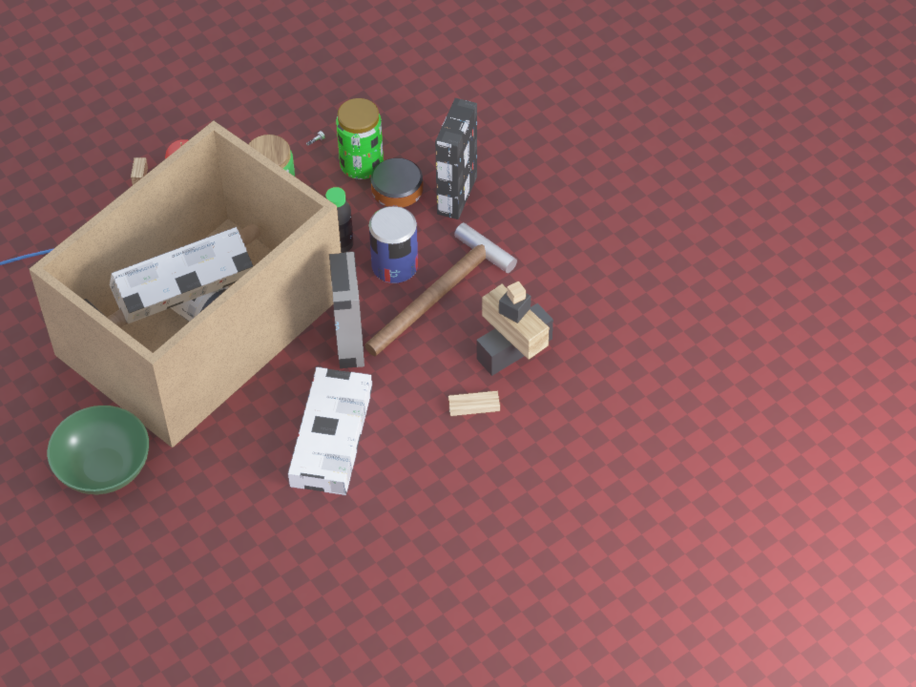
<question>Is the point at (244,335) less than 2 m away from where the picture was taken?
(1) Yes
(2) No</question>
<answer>2</answer>
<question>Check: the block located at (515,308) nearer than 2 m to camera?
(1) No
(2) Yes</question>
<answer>1</answer>
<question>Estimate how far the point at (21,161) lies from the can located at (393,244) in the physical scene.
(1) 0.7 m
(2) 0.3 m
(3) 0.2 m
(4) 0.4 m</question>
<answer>1</answer>
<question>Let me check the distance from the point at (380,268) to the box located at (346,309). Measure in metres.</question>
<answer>0.2 m</answer>
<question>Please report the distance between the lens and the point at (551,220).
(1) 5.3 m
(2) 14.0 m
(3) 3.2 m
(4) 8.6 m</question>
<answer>3</answer>
